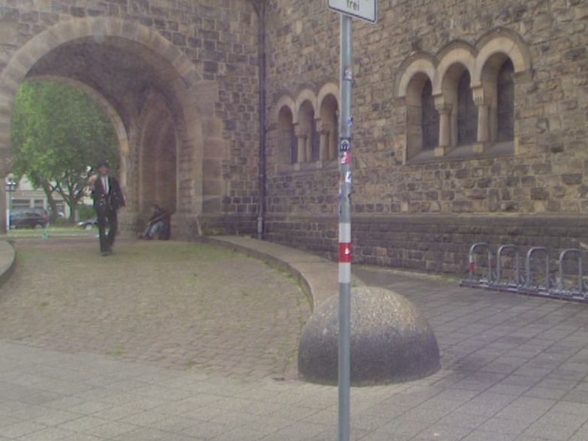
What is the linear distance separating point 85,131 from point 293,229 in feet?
170

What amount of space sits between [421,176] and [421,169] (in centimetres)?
13

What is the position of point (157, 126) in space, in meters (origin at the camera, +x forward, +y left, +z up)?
(22.65, 4.11, 2.75)

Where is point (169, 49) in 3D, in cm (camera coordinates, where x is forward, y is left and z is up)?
(1822, 304, 400)

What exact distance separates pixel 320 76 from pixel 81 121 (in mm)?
53979

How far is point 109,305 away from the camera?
34.5 ft

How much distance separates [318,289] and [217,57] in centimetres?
1040

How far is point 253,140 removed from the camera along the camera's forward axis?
19407 mm

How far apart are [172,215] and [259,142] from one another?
4729 millimetres

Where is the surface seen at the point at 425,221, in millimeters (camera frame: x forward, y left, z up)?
(13599, -2459, -17)

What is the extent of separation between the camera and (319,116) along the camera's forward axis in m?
17.1

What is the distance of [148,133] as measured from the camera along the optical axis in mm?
22770

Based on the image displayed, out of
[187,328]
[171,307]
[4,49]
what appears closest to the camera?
[187,328]

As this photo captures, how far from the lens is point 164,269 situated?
1396 cm

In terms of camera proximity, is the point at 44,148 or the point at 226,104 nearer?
the point at 226,104

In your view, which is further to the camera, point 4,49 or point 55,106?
point 55,106

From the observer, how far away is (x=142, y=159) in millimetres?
23044

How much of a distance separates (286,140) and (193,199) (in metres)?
2.79

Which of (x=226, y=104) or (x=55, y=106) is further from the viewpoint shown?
(x=55, y=106)

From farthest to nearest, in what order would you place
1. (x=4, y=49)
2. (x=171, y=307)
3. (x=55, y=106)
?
(x=55, y=106)
(x=4, y=49)
(x=171, y=307)

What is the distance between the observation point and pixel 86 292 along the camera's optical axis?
1145cm

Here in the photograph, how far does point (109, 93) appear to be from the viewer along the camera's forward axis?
23.6 metres

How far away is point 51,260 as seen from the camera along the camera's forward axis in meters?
14.7
